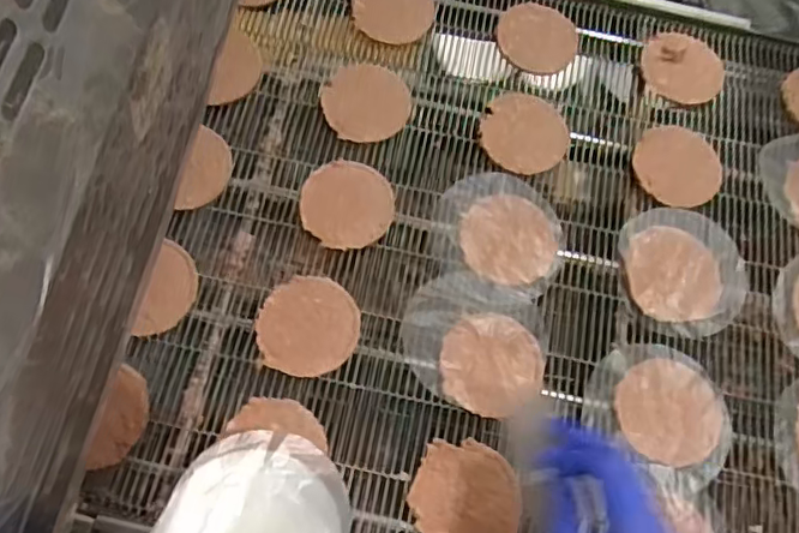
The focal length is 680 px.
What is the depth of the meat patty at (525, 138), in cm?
65.1
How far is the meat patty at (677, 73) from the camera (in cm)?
68.8
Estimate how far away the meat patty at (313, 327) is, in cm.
56.9
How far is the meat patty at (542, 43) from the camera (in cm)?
69.0
